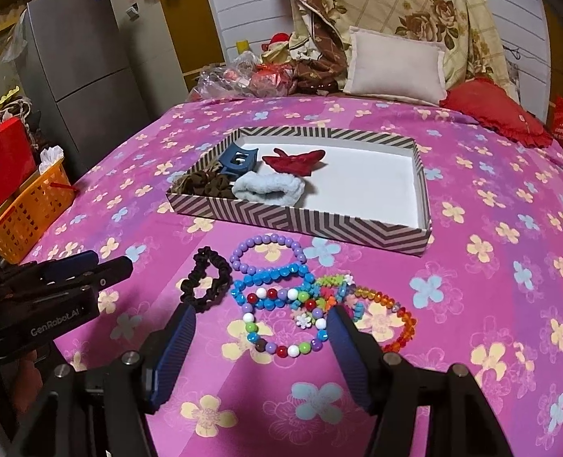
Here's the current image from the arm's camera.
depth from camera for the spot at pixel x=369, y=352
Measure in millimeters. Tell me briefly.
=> That's 78 mm.
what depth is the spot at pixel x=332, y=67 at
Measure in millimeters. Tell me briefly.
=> Somewhere near 818 mm.
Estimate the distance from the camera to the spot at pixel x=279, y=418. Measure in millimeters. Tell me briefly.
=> I'd say 141 mm.
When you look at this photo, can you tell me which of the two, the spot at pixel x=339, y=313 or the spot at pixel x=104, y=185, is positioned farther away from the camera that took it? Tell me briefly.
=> The spot at pixel x=104, y=185 is the more distant one.
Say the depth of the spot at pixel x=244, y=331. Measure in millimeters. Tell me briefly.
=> Looks like 200 mm.
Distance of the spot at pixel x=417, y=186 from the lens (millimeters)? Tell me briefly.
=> Around 298 mm.
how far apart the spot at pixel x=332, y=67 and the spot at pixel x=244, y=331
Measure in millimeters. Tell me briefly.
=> Best guess: 983 mm.
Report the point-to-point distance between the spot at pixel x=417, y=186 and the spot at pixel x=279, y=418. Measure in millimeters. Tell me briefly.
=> Roughly 309 mm in a straight line.
